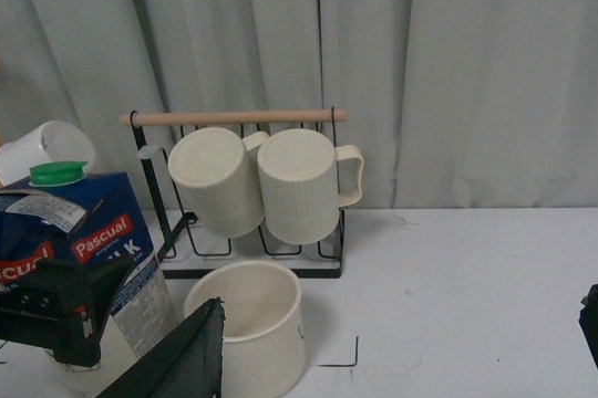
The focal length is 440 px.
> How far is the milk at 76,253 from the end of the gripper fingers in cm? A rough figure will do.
Around 26 cm, I'd say.
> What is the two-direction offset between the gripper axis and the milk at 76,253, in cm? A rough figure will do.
The gripper should go 19 cm to the left and 10 cm down.
